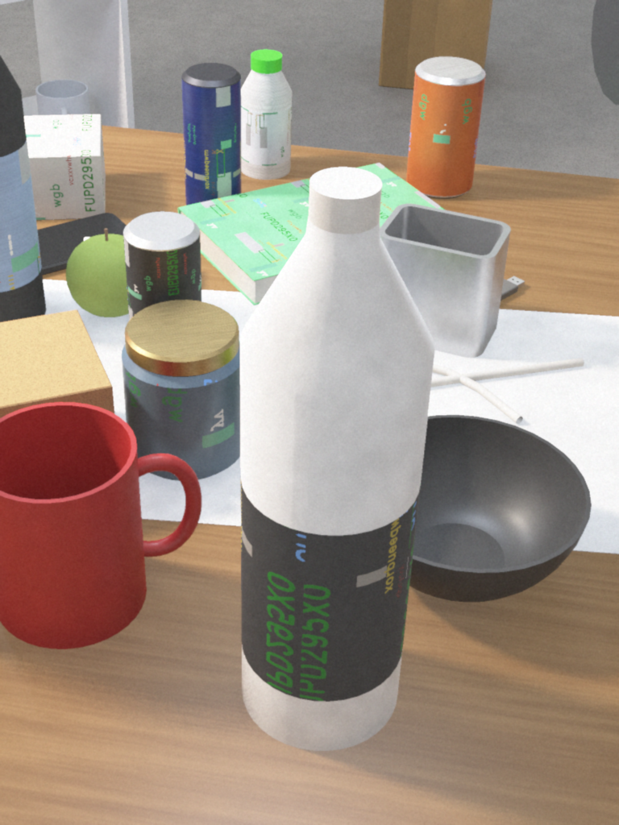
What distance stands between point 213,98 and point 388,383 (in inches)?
24.56

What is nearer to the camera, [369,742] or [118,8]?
[369,742]

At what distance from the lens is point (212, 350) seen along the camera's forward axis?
2.542 ft

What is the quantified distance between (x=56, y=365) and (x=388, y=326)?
0.336m

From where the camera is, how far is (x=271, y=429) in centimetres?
53.5

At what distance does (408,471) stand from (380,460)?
24mm

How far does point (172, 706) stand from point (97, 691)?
43mm

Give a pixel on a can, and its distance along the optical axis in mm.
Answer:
(211, 131), 1086 mm

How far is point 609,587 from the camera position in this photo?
2.482 feet

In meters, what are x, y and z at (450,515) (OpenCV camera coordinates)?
(0.093, 0.068, 0.798)

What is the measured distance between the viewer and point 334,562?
0.567m

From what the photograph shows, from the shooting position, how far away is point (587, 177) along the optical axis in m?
1.239

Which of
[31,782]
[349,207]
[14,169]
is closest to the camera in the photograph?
[349,207]

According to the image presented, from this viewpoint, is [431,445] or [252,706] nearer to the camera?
[252,706]

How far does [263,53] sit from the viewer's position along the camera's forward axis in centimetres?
116.6

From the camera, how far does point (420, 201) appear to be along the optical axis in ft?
3.702

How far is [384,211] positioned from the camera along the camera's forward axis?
1109 millimetres

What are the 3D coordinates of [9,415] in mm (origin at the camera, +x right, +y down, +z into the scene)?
(-173, 2, 697)
